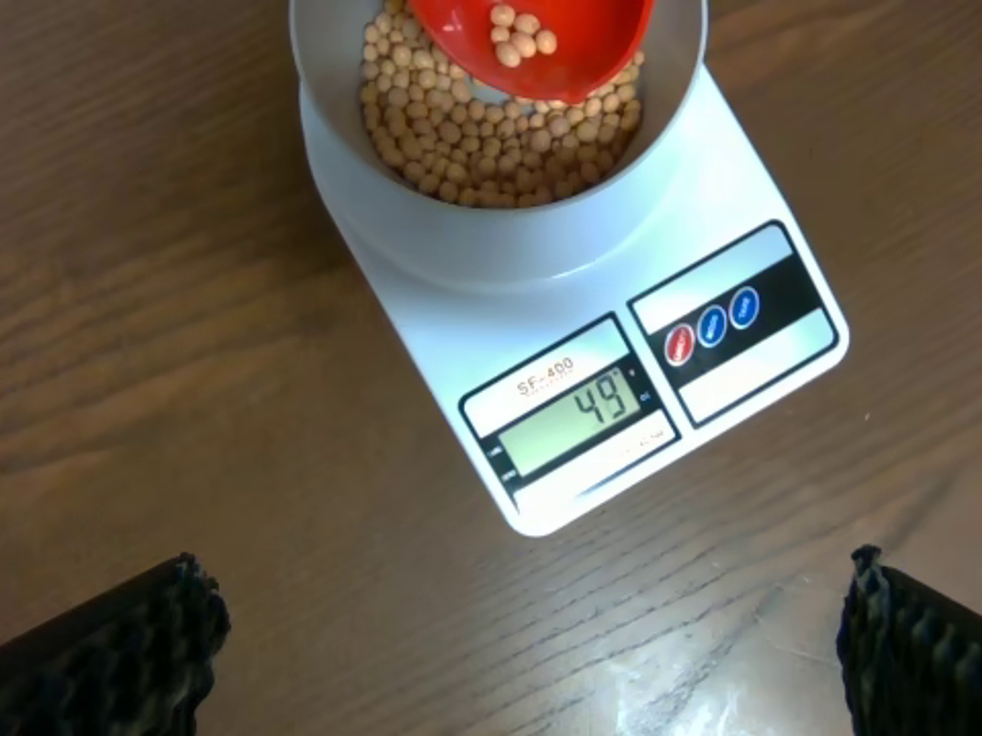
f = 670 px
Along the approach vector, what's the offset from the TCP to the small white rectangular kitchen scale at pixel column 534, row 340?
6.1 in

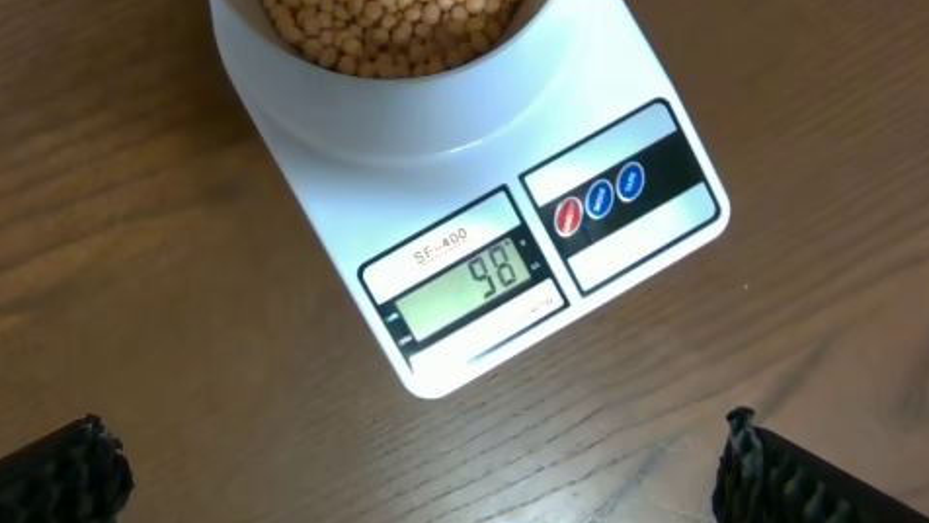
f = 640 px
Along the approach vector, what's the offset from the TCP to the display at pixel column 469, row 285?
5.7 in

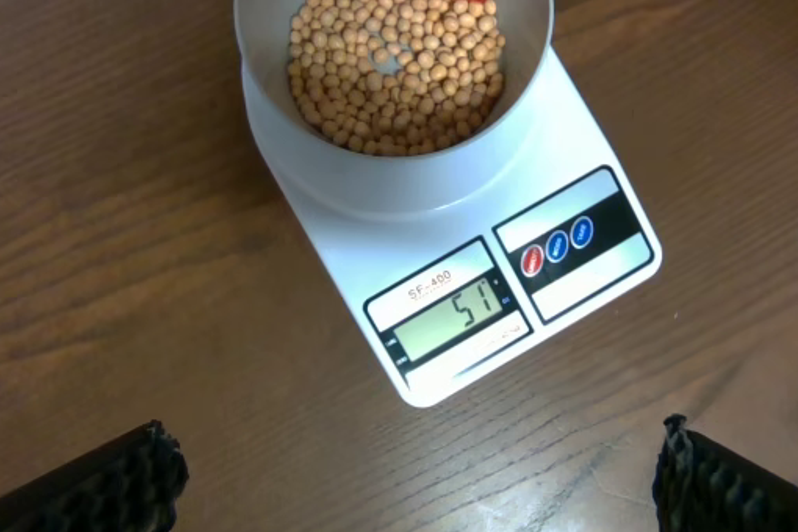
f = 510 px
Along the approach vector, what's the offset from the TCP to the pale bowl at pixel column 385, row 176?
5.4 in

